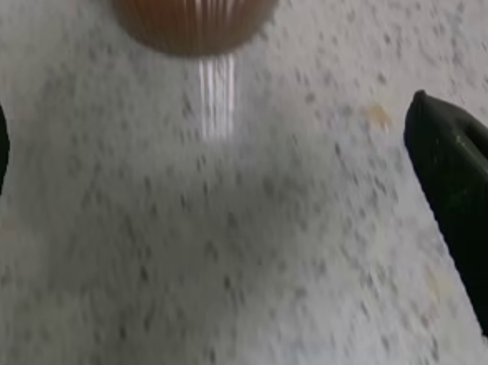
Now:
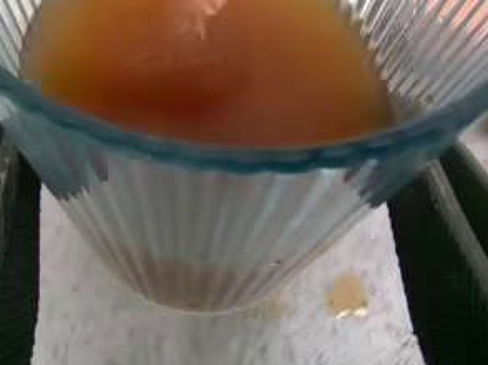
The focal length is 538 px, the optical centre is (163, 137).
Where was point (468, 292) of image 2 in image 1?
on the gripper
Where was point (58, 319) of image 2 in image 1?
out of view
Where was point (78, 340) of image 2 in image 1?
out of view
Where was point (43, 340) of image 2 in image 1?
out of view
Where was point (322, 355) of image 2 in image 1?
out of view
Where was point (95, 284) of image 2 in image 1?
out of view
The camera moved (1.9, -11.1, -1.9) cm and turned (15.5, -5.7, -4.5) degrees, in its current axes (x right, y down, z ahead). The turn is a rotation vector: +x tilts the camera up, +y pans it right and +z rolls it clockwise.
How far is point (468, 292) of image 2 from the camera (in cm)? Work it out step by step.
Same point in image 1: it moves with the camera, so can't triangulate
Depth ≈ 8.0 cm
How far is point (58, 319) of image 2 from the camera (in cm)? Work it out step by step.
Same point in image 1: out of view, so can't triangulate
Depth ≈ 27.2 cm
